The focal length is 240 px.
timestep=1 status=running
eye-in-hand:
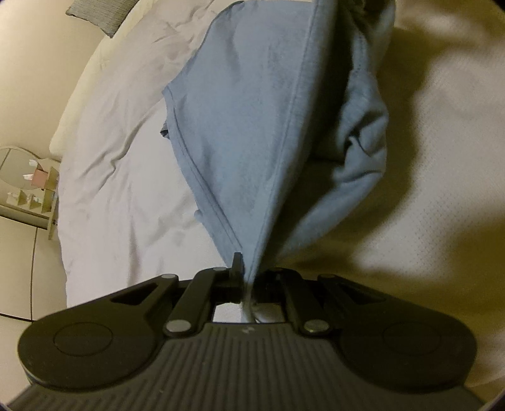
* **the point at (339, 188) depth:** 10.5 cm.
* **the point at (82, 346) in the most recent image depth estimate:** 4.4 cm.
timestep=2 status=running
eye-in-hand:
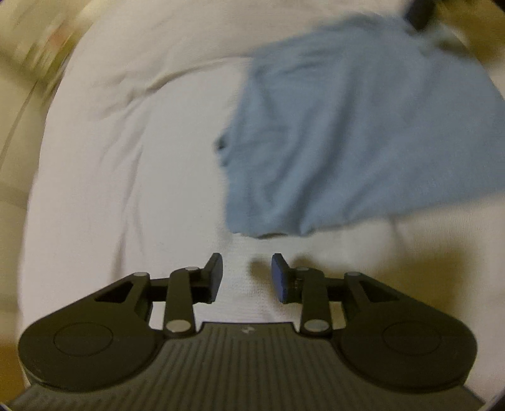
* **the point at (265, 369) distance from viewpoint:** 4.8 cm.
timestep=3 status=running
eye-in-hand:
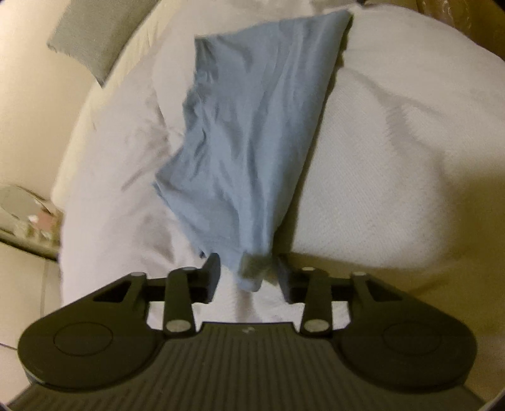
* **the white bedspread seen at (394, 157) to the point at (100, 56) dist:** 95.7 cm.
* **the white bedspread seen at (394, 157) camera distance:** 12.0 cm.
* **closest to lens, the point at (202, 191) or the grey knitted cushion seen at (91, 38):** The point at (202, 191).
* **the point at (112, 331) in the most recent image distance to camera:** 5.3 cm.
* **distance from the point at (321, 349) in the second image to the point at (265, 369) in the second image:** 1.6 cm.
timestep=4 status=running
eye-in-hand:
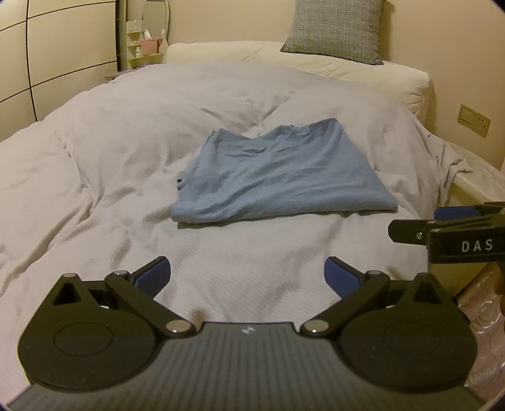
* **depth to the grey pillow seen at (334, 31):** 70.6 cm.
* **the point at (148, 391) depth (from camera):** 3.7 cm.
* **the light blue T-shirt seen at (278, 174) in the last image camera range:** 33.0 cm.
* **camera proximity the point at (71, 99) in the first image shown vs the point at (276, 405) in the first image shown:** The point at (276, 405) in the first image shown.
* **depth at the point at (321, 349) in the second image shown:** 5.2 cm.
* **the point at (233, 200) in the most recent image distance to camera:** 28.5 cm.
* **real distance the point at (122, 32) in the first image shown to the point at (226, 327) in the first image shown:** 132.6 cm.
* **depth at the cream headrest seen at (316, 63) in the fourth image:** 79.2 cm.
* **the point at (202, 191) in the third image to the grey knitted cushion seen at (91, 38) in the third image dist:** 85.6 cm.
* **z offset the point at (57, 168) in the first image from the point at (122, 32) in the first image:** 39.9 cm.
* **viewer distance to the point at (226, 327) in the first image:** 6.4 cm.
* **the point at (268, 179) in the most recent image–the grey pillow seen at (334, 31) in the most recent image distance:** 83.4 cm.
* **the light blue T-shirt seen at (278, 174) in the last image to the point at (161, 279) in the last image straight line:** 24.6 cm.
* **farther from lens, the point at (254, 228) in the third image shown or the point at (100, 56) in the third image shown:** The point at (100, 56) in the third image shown.
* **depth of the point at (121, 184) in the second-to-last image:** 36.8 cm.
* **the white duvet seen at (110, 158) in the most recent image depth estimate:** 35.8 cm.
